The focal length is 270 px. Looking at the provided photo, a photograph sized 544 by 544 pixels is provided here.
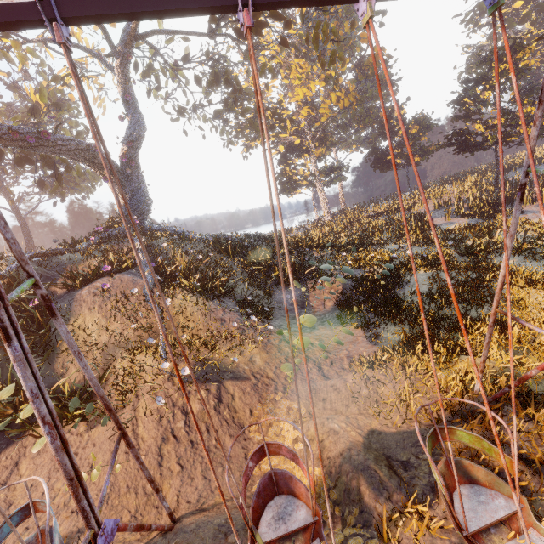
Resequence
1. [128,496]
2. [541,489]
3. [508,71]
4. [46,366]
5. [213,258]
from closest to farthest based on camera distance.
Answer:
[541,489], [128,496], [46,366], [213,258], [508,71]

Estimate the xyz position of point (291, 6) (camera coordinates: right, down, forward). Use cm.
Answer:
(17, -225, 230)

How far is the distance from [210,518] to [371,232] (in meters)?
22.8

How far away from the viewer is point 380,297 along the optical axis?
11500mm

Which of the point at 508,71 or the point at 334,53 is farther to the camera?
the point at 508,71

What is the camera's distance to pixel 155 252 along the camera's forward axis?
12914 millimetres

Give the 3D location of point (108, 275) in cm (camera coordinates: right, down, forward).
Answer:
(-690, 16, 1148)

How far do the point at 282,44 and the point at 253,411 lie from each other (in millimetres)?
19397

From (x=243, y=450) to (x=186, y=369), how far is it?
235cm

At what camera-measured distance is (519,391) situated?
5262 millimetres

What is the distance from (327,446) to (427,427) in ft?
6.29

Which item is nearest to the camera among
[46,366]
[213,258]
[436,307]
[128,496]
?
[128,496]

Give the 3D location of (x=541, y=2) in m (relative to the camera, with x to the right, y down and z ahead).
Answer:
(35.10, -34.99, 35.38)

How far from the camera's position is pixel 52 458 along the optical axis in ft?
21.3

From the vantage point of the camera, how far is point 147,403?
6668 mm

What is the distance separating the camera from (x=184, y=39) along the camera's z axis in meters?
22.3

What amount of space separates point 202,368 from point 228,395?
1011 mm

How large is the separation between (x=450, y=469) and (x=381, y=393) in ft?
6.54

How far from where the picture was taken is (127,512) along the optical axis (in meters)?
5.39

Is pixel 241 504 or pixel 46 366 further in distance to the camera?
pixel 46 366

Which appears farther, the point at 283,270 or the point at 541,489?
the point at 283,270

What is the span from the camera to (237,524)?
4.29 metres

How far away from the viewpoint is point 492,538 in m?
3.41
